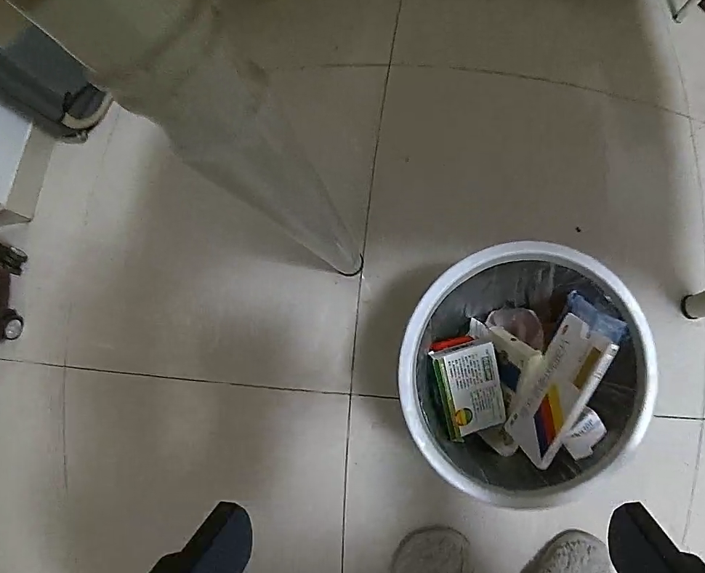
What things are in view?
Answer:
Bin, discarded boxes, floor tiles, fuzzy footwear, draped cloth, caster wheel, dark gripper tips
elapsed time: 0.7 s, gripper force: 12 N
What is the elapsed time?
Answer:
The elapsed time is 0.7 s.
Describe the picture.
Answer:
A view looking down at a tiled floor with an open bin holding empty boxes and other rubbish, and a pair of fuzzy shoe tips at the bottom edge.
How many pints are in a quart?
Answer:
There are 2 pints in a quart.
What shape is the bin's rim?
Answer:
Round
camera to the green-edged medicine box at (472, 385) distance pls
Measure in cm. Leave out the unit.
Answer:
43.6
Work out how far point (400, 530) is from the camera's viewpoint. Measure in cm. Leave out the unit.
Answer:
58.1
